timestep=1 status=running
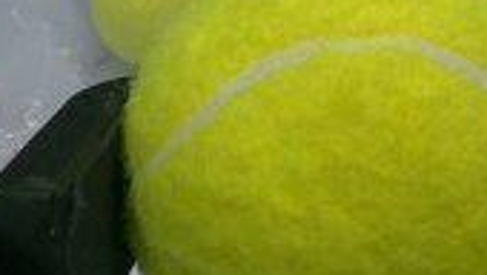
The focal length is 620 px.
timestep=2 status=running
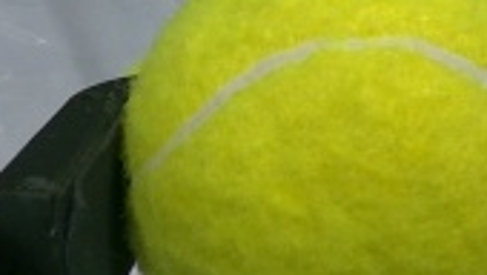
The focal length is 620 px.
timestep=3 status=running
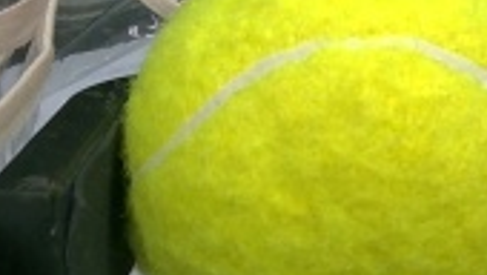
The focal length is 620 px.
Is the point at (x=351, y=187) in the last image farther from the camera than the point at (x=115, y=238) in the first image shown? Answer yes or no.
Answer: No
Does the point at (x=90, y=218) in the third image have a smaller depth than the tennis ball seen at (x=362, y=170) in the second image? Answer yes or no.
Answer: No
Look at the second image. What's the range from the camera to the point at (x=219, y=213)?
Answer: 2 inches
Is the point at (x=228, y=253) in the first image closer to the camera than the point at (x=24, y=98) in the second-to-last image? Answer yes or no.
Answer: Yes
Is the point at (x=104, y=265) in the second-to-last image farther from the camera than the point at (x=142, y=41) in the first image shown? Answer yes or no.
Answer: No
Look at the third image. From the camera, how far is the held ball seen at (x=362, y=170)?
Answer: 2 inches
